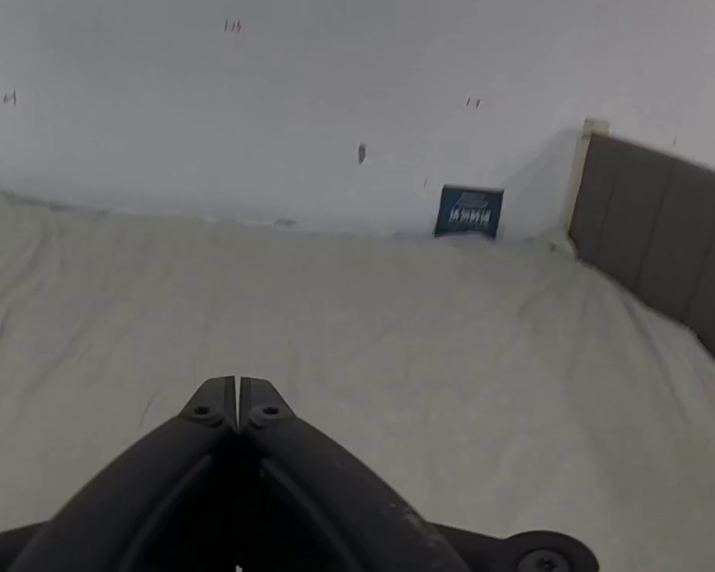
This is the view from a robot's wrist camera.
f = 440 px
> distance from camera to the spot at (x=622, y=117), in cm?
110.1 centimeters
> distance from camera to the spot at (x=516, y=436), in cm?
50.2 centimeters
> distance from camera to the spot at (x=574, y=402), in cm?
55.6 centimeters
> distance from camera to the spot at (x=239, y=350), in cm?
56.8 centimeters
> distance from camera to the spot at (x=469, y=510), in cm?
40.7 centimeters
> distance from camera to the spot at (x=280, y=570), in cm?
8.1 centimeters
